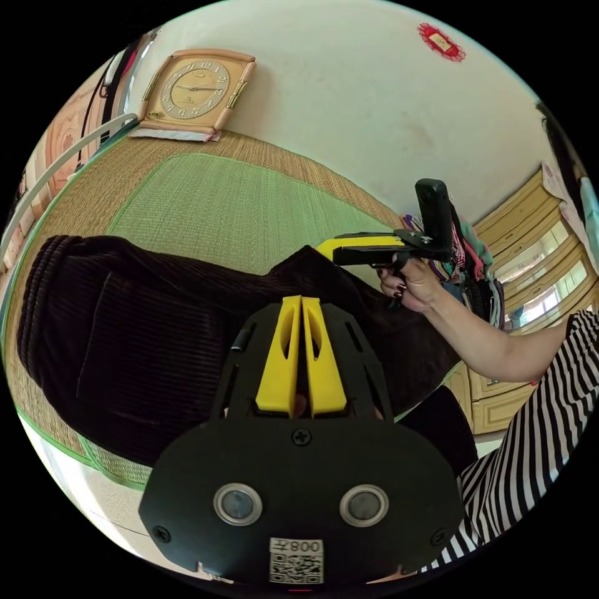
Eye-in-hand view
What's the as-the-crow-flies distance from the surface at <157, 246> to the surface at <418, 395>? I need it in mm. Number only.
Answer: 837
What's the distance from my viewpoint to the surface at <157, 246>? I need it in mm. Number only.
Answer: 298
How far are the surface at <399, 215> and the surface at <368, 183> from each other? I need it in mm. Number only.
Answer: 484
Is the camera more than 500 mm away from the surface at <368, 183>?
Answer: Yes
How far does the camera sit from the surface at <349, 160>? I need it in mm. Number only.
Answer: 866
